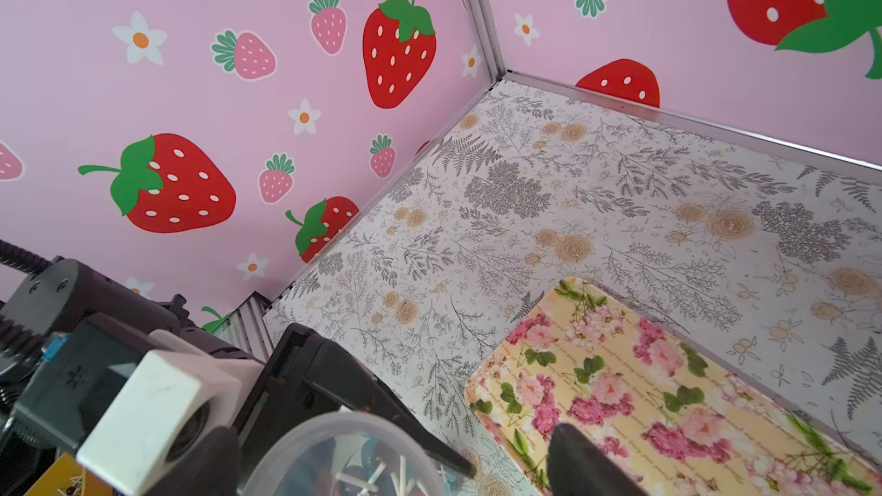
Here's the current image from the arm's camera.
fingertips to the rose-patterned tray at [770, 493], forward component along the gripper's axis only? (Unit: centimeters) 13.0 cm
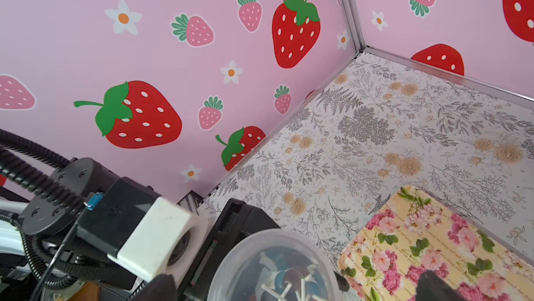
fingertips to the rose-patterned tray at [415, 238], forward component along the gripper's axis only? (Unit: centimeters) 28.4 cm
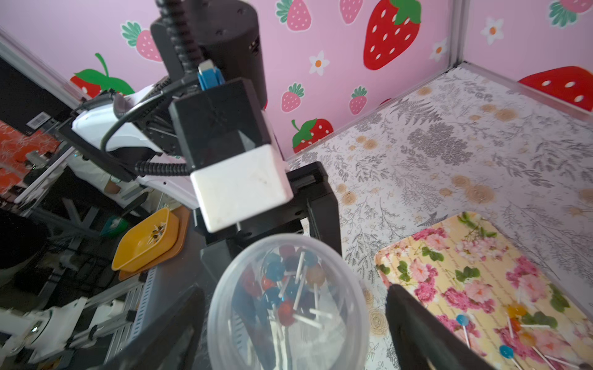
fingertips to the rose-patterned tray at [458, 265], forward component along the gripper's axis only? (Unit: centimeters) 21.0 cm
